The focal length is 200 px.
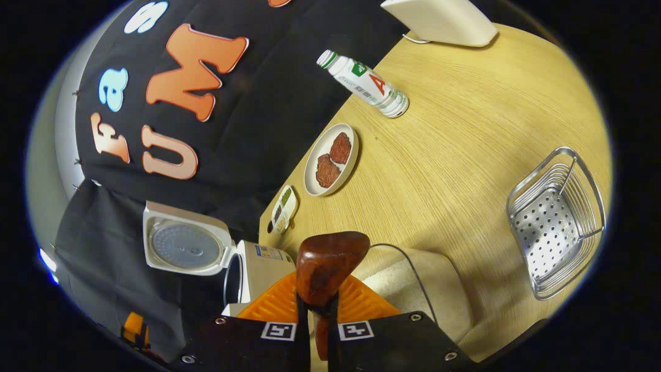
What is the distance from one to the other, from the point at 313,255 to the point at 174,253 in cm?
58.4

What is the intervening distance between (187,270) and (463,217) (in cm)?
73.2

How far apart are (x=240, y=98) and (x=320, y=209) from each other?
0.49 metres

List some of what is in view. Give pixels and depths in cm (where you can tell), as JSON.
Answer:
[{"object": "pale wooden table", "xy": [442, 159], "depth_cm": 25.6}, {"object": "reddish-brown wooden spoon", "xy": [328, 267], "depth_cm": 7.9}, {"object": "perforated steel wire basket", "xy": [553, 226]}]

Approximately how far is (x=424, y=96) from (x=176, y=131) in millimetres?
820

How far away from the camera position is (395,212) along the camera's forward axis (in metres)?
0.30

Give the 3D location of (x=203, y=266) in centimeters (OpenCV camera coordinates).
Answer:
(-39.0, 29.0, 48.2)

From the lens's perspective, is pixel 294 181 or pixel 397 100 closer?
pixel 397 100

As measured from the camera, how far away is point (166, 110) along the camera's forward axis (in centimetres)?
49.2

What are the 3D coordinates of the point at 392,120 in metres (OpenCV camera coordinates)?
(0.132, -0.153, 0.383)

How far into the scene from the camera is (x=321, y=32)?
1.420 ft

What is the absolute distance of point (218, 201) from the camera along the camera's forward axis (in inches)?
36.83

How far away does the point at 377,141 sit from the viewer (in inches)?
15.89

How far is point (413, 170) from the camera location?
0.979ft

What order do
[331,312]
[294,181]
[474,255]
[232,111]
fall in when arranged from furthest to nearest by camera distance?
[294,181] > [232,111] > [474,255] > [331,312]

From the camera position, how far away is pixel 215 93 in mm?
511

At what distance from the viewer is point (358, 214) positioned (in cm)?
37.5

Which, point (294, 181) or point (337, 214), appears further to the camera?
point (294, 181)
